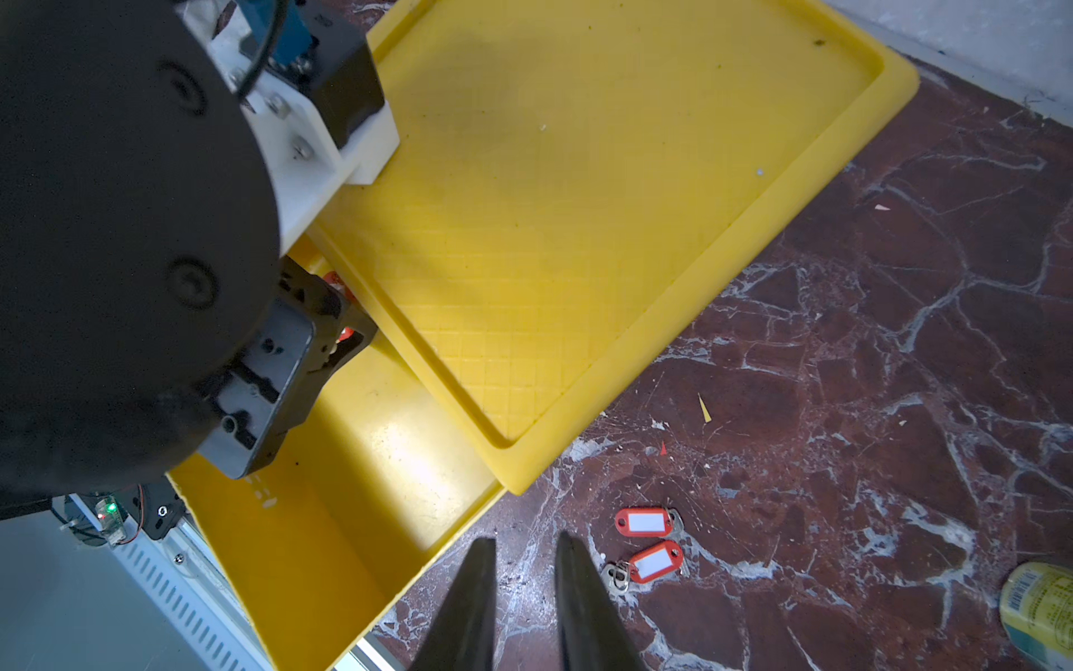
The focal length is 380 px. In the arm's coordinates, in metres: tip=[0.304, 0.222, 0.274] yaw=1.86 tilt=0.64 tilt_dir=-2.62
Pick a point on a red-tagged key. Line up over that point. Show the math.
Red-tagged key: pixel (661, 560)
Spot straight below the gripper: (572, 442)
Gap right in the image ≈ 0.076 m
Gap up in the image ≈ -0.091 m
Image right, in the arm's axes = (cos(yaw), sin(yaw)) = (cos(1.86), sin(1.86)) = (-0.285, 0.958)
Image up, in the arm's axes = (-sin(yaw), cos(yaw)) = (-0.958, -0.285)
Move = gap right · image right + gap up · image up = 0.076 · (-0.285, 0.958) + (-0.091) · (-0.958, -0.285) = (0.066, 0.099) m
Goal = tip + move = (0.304, 0.222) + (0.066, 0.099) = (0.370, 0.321) m
Distance to move = √(0.066² + 0.099²) = 0.119 m
Lined up already (within 0.02 m)? 0.119 ≥ 0.02, so no
